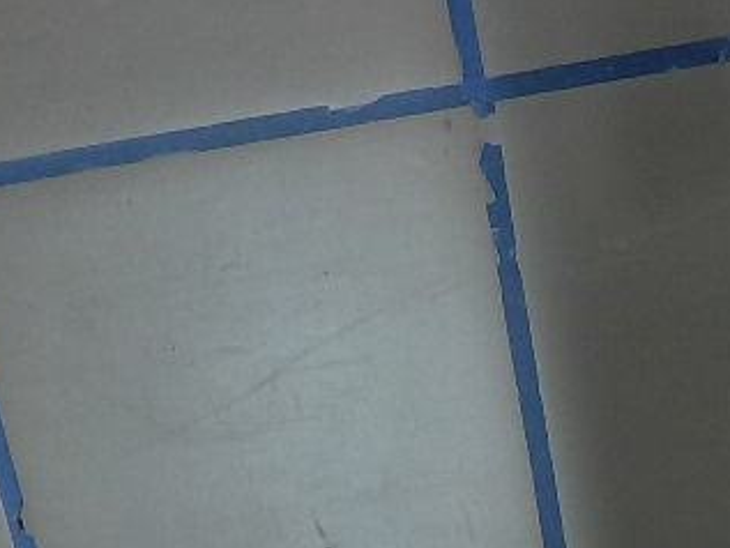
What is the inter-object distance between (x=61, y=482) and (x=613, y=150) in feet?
0.952

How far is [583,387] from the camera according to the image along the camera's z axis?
46.7 centimetres

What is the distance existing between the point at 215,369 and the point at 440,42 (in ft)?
0.570

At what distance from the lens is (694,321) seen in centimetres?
45.6

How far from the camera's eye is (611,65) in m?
0.442

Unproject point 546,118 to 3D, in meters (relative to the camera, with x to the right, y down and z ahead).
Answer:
(0.077, -0.066, 0.448)

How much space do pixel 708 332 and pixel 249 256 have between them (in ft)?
0.667

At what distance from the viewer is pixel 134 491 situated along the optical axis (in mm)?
501

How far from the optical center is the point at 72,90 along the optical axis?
1.545 ft

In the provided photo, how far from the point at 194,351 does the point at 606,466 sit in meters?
0.192

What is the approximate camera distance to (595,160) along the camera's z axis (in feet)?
1.473

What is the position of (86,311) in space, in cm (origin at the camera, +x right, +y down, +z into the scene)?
(-12.1, 1.7, 48.8)

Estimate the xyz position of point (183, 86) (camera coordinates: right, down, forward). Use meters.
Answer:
(-0.075, -0.078, 0.465)

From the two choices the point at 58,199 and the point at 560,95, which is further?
the point at 58,199

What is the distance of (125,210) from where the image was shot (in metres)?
0.477

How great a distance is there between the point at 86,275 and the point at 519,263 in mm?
189

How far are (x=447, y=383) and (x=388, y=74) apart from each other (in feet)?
0.447

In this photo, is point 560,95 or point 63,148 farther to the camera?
point 63,148

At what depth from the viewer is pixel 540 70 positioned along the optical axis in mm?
445

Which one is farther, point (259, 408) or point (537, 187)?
point (259, 408)

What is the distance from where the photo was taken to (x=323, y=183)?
1.525 ft
